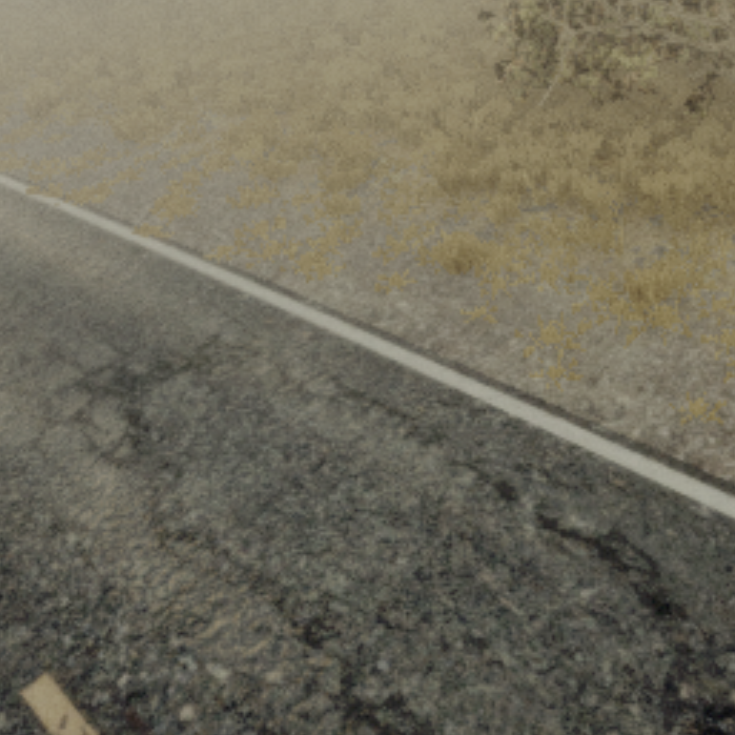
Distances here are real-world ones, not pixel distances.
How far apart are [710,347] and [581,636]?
3.01 metres

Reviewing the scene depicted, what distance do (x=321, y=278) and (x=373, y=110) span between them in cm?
417

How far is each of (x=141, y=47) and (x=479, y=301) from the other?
44.3 feet

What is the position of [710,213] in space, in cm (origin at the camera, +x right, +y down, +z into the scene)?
(370, -164, 934)

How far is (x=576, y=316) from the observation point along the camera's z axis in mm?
8730

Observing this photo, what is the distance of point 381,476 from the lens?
769 centimetres

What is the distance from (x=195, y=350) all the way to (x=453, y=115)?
4.97 metres

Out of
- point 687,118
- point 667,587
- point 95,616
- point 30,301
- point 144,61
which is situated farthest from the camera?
point 144,61

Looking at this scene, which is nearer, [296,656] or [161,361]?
[296,656]

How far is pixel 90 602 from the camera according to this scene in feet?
25.3

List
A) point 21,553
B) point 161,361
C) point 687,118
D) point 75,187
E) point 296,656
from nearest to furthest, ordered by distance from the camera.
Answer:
point 296,656 < point 21,553 < point 161,361 < point 687,118 < point 75,187

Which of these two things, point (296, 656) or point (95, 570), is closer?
point (296, 656)

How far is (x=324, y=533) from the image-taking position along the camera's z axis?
24.3ft

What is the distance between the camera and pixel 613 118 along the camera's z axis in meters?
11.4

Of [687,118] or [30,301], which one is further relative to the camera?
[30,301]

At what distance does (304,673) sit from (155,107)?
1318 cm

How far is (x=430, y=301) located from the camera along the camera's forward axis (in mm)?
9711

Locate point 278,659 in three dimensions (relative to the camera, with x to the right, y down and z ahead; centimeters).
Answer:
(-49, 180, 669)

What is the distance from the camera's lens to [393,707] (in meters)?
6.11

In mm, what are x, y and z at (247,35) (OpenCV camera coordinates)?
(-2351, -6547, 17879)

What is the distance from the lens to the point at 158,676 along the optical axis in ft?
22.8

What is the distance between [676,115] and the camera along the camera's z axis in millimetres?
11369

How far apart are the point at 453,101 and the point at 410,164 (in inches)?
58.8
